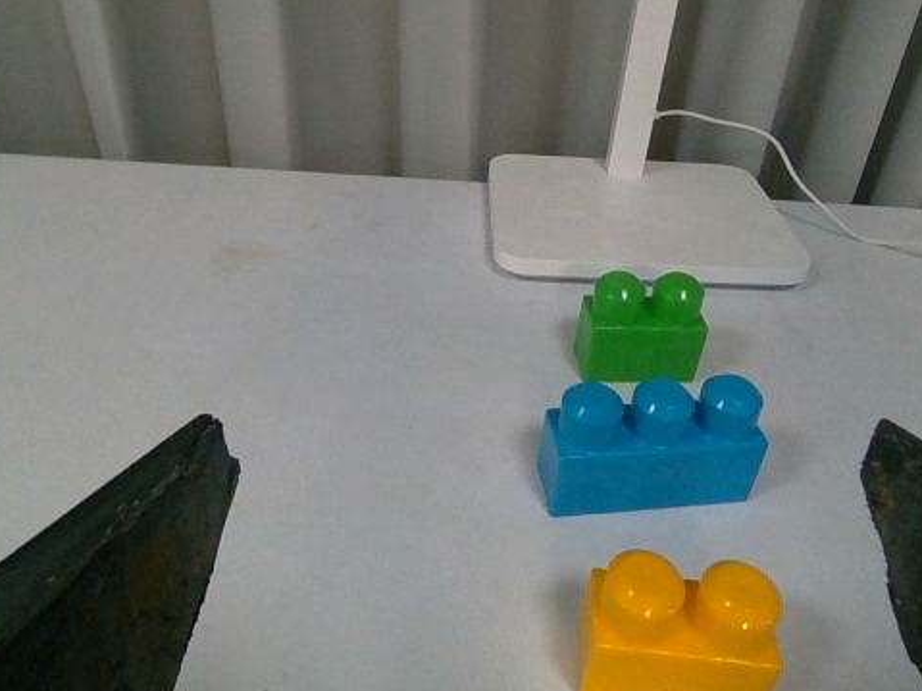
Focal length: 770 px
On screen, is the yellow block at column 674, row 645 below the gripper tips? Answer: yes
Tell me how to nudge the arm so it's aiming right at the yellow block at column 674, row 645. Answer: right: 61 millimetres, down: 158 millimetres
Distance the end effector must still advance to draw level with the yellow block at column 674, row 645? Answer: 87 millimetres
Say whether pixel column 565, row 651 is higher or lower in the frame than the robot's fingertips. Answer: lower
